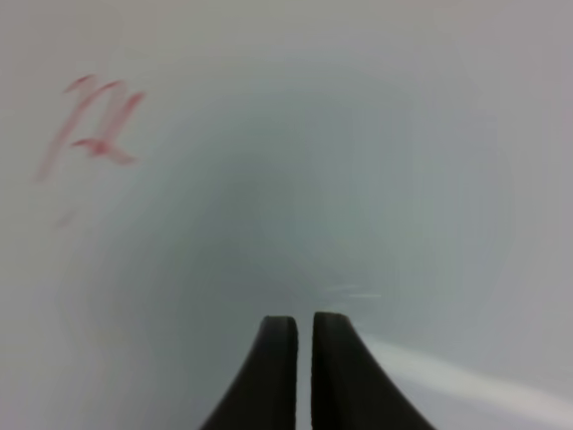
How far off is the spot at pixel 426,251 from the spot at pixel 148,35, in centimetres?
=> ~25cm.
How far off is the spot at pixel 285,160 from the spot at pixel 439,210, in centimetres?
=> ~9cm.
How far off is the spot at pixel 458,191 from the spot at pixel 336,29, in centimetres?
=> ~13cm.
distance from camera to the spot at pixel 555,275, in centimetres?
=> ~30cm.
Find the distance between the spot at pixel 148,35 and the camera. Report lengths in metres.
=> ~0.43m.
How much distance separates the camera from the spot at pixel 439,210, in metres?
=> ~0.32m.
